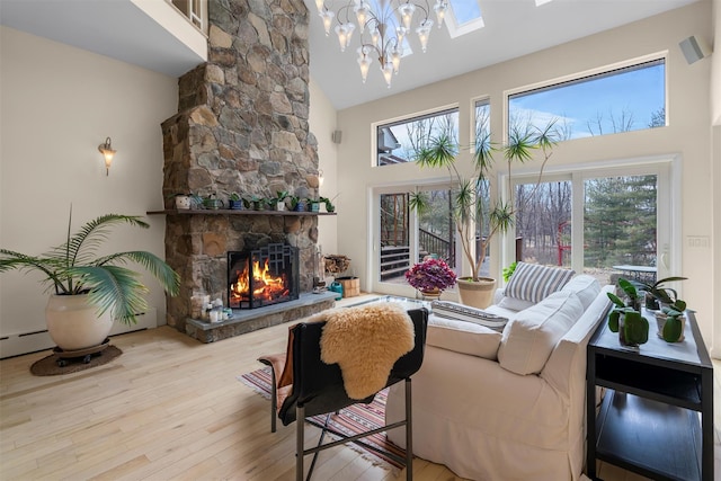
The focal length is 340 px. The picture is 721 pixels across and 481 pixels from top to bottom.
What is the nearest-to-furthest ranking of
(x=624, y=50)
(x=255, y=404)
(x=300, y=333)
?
(x=300, y=333)
(x=255, y=404)
(x=624, y=50)

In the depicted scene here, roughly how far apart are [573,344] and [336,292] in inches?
172

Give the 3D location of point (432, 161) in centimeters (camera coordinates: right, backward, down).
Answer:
(101, -474, -111)

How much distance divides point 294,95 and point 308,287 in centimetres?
290

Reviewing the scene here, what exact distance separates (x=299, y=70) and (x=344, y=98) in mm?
1412

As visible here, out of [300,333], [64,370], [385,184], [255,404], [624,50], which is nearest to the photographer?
[300,333]

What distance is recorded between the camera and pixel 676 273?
3.62 metres

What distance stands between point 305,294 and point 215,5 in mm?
3891

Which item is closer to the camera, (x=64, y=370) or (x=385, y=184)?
(x=64, y=370)

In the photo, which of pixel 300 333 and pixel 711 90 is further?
pixel 711 90

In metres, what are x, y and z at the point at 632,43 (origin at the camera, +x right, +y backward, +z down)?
(3.11, -3.83, -2.25)

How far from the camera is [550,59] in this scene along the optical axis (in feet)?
14.3

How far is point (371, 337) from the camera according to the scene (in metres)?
1.49

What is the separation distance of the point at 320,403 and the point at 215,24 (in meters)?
4.46

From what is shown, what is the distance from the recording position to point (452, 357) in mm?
1840

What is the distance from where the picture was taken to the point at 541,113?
15.0ft

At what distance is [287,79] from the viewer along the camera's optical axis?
489 centimetres

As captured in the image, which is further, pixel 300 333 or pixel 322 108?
pixel 322 108

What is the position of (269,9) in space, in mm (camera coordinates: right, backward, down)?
(-1255, -4645, -3196)

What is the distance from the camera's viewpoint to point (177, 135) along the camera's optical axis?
160 inches

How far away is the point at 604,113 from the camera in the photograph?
13.5 feet

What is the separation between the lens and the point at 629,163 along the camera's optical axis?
12.8 ft

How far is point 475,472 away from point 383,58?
3177 mm
